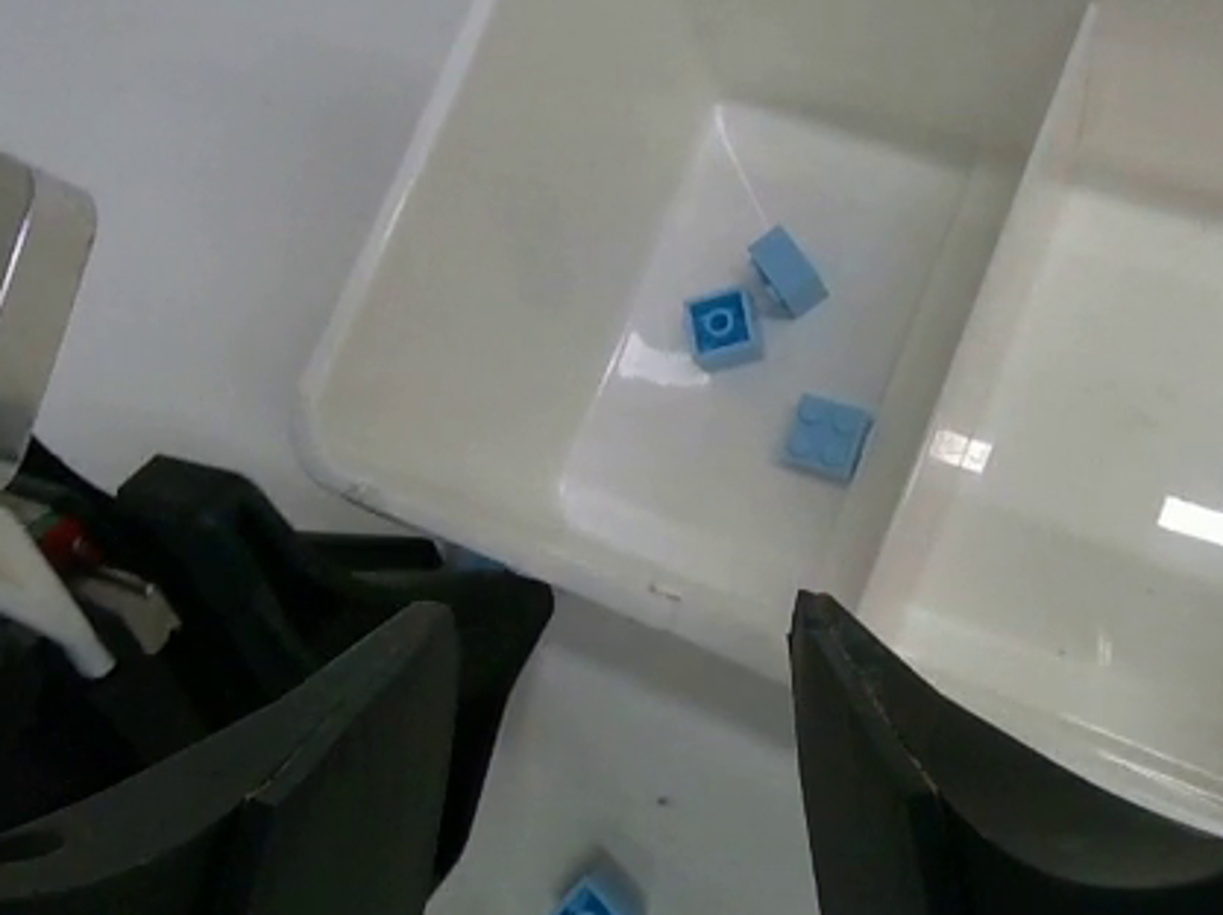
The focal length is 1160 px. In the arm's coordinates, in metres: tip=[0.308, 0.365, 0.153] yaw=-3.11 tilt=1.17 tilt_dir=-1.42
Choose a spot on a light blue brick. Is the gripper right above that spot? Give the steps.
Light blue brick: at (725, 332)
Spot straight below the gripper: (688, 652)
Offset right in the picture ≈ -0.010 m, ignoring height (the point only appears right of the landing spot because of the viewpoint)
Offset up in the picture ≈ 0.084 m
Picture right, in the arm's axes = (cos(yaw), sin(yaw)) = (cos(-3.11), sin(-3.11)) = (-1.000, -0.032)
Picture up, in the arm's axes = (-sin(yaw), cos(yaw)) = (0.032, -1.000)
Move = offset right × picture right + offset up × picture up = -0.010 × (-1.000, -0.032) + 0.084 × (0.032, -1.000) = (0.013, -0.084) m
Target = tip + move = (0.308, 0.365) + (0.013, -0.084) = (0.321, 0.281) m
Length of the move = √(0.013² + (-0.084)²) = 0.085 m
Lined up (within 0.02 m)? 0.085 ≥ 0.02, so no
